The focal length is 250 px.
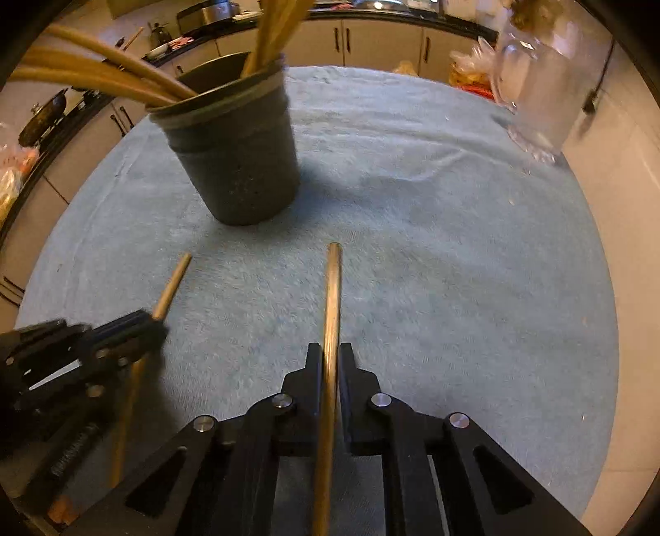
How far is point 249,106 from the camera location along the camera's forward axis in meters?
0.10

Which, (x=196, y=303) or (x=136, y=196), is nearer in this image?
(x=196, y=303)

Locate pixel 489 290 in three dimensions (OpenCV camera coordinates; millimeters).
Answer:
(101, 4, 133)

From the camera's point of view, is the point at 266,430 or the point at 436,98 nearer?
the point at 266,430

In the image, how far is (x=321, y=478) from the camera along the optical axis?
95mm

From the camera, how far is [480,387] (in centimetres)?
11.0

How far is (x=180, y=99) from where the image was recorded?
0.315 feet

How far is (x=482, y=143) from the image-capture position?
19.6 centimetres

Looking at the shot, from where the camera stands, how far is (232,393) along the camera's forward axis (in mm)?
119

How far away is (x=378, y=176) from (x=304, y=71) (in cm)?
29.2

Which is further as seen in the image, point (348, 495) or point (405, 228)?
point (405, 228)

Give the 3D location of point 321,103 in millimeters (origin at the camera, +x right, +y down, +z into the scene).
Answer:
(-4, -206, 234)

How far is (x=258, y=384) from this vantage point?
0.395ft

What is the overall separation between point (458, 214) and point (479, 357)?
0.10 meters

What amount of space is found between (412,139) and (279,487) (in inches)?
10.83

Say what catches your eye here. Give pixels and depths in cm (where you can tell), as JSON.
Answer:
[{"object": "clear glass pitcher", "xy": [540, 103]}, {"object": "dark grey holder", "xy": [239, 165], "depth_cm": 12.5}]

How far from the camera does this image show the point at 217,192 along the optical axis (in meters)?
0.14

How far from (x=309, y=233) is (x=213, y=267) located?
0.216ft
